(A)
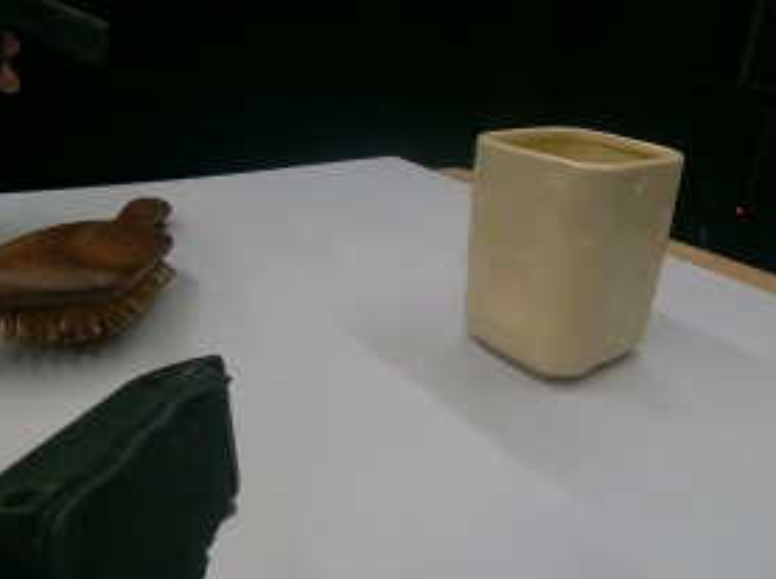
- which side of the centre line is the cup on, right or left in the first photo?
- right
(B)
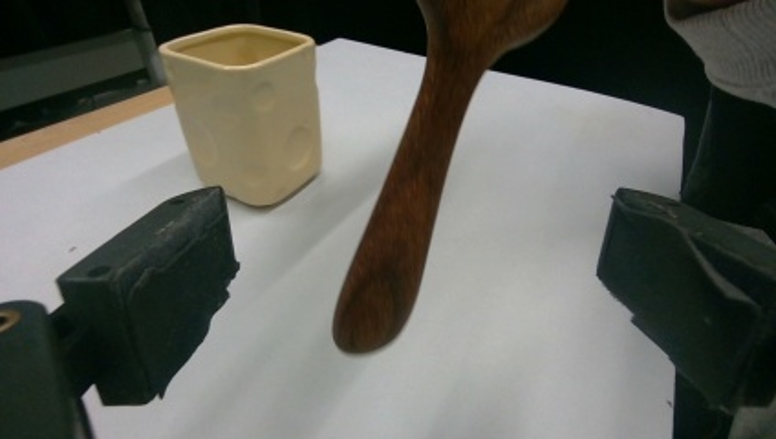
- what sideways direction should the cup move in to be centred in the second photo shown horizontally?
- right
